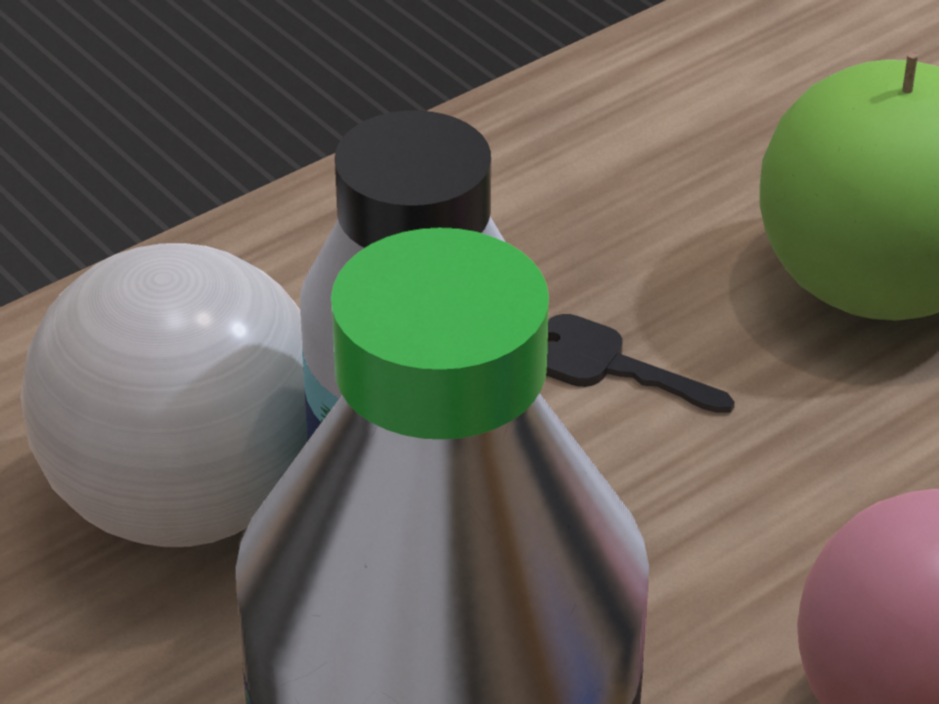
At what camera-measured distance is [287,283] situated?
2.008 feet

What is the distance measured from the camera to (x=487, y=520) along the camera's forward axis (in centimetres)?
33.9

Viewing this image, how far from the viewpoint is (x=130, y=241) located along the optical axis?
6.787ft

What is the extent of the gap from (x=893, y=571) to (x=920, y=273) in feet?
0.398

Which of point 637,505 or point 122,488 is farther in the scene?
point 637,505

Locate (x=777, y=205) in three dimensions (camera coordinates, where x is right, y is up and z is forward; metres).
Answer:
(0.074, 0.035, 0.580)

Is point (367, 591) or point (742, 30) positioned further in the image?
point (742, 30)

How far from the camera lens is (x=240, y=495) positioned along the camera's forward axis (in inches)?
20.14

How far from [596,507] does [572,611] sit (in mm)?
16

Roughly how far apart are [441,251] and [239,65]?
1.952 m

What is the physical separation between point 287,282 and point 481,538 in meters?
0.281

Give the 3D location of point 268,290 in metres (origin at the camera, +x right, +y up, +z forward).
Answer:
(-0.043, 0.013, 0.520)

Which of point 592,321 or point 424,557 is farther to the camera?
point 592,321

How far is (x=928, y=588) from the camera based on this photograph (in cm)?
46.2

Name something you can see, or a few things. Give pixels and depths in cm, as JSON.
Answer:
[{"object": "ball", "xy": [167, 393], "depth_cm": 49.8}]

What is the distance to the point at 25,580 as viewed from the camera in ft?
1.757

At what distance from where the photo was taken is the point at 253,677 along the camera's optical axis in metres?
0.366

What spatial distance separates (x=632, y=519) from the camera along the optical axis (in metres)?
0.374
